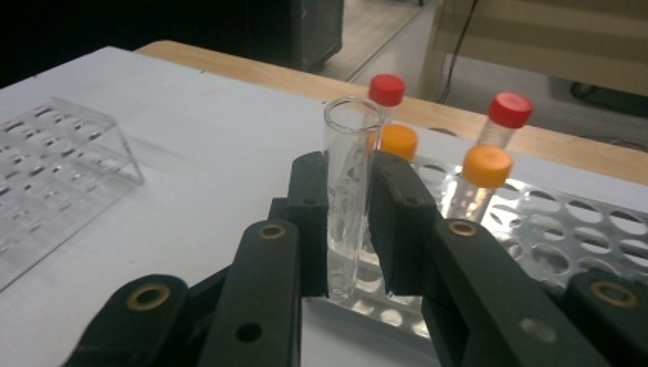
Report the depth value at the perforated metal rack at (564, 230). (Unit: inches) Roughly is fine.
8 inches
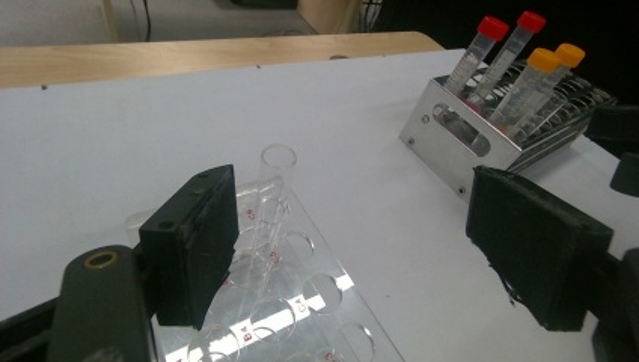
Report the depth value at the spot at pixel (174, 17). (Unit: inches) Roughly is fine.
71 inches
